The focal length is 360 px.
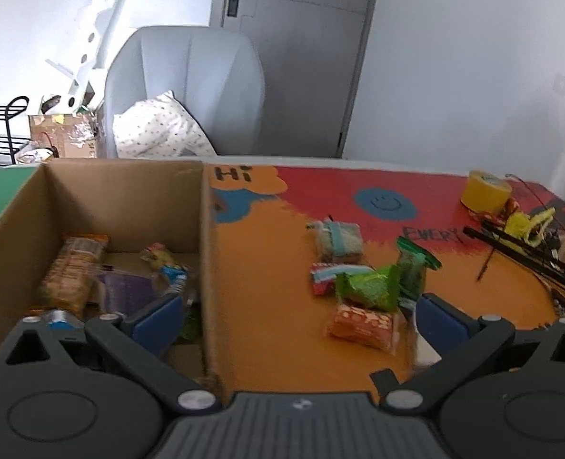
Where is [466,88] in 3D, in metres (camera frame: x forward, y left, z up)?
(1.019, -0.624, 0.477)

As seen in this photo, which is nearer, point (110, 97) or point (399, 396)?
point (399, 396)

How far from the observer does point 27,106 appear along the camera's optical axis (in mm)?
1370

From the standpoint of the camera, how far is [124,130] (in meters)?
0.83

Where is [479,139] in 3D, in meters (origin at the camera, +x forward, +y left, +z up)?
(0.991, -0.632, 0.285)

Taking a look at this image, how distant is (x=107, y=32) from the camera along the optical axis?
1.43m

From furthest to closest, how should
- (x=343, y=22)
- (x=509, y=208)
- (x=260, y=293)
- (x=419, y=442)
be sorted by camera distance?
(x=343, y=22) > (x=509, y=208) > (x=260, y=293) > (x=419, y=442)

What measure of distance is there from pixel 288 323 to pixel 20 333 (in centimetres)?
23.7

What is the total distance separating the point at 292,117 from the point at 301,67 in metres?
0.30

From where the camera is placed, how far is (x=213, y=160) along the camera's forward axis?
0.53 meters

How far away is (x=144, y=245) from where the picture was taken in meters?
0.32

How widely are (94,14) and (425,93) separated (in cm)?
159.1

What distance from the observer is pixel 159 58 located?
90.2 centimetres

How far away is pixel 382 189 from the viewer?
522mm

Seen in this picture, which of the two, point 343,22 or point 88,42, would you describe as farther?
point 343,22

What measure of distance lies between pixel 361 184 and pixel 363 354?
309 millimetres

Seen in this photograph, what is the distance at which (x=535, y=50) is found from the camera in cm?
70.0

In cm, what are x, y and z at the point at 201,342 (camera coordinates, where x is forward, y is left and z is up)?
(24.8, 6.0, -8.4)

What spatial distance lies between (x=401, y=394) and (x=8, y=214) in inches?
10.32

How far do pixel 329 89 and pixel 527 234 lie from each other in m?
1.69

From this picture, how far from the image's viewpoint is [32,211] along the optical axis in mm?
235

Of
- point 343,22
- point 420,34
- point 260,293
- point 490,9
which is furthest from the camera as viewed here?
point 343,22

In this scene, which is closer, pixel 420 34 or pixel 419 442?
pixel 419 442
